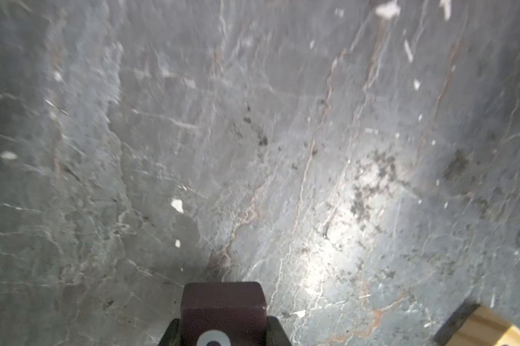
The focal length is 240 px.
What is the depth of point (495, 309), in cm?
12.4
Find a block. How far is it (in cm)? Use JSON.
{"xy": [222, 309], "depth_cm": 8.1}
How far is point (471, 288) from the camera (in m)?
0.121
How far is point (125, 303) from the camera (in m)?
0.111
